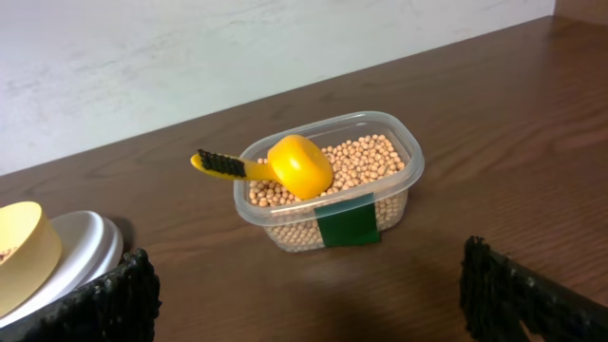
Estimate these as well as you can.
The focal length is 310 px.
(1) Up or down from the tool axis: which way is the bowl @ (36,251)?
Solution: Shift down.
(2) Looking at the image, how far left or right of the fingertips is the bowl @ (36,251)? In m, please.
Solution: I'd say 0.230 m left.
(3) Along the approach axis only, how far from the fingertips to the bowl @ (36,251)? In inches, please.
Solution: 5.4 in in the pointing direction.
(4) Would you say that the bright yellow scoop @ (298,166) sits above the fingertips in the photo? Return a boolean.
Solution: True.
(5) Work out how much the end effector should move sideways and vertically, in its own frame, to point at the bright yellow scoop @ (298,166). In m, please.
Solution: It's 0.003 m left and 0.035 m down.
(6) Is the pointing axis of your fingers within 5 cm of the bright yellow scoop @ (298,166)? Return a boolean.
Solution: True
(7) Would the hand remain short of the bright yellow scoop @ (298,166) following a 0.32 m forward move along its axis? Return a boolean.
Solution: False
